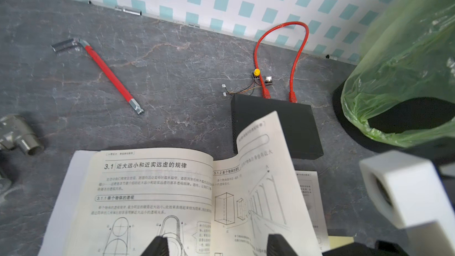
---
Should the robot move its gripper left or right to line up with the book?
left

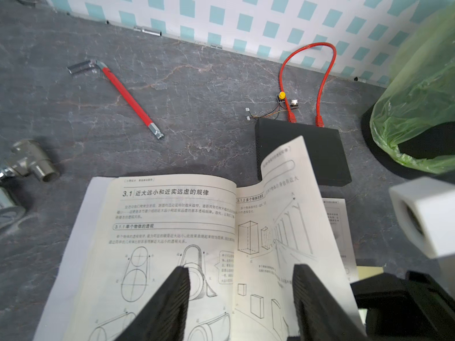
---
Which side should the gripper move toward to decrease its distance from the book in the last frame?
left

